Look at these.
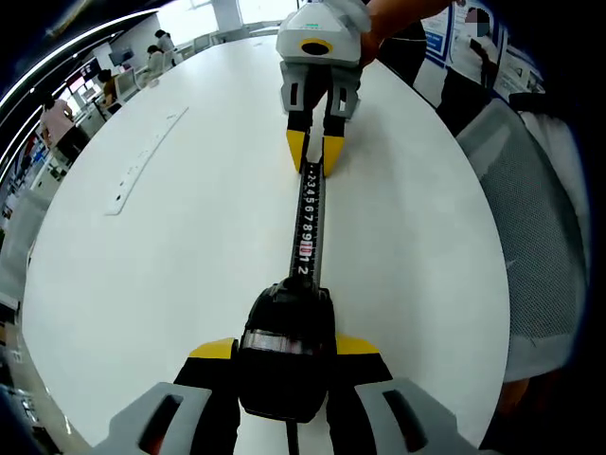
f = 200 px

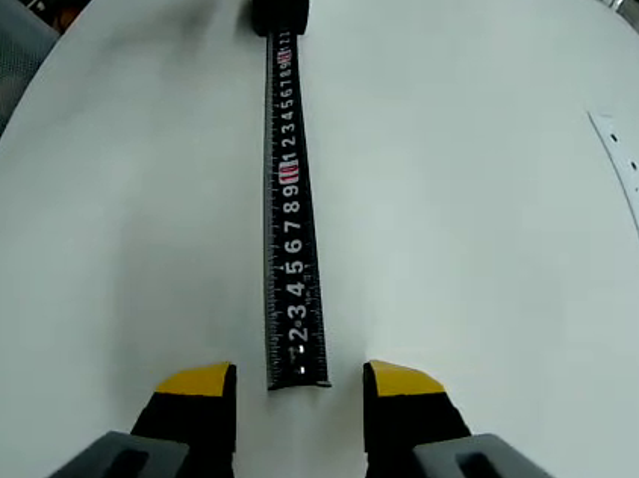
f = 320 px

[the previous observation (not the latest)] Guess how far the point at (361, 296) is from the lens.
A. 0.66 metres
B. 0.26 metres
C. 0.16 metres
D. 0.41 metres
C.
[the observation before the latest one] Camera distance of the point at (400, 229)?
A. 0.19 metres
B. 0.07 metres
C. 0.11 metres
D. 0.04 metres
A.
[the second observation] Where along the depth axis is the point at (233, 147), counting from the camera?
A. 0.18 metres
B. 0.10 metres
A.
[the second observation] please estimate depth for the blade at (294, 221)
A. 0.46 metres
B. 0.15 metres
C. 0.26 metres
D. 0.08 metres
B.
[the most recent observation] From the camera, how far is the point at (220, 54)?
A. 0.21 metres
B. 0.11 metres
A.
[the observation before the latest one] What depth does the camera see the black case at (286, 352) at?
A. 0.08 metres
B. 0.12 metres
A.
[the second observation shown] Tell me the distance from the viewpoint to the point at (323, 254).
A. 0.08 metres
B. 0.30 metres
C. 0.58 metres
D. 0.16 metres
D.
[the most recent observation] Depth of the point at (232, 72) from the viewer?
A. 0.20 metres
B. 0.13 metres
A.
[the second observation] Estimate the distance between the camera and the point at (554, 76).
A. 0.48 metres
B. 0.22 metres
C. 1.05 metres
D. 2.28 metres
B.
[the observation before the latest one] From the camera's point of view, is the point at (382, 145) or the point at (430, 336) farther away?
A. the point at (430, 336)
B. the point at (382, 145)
B.
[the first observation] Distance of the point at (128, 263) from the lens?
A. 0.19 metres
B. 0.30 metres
A.
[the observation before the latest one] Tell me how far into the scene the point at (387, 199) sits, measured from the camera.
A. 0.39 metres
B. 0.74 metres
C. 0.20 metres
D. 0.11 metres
C.
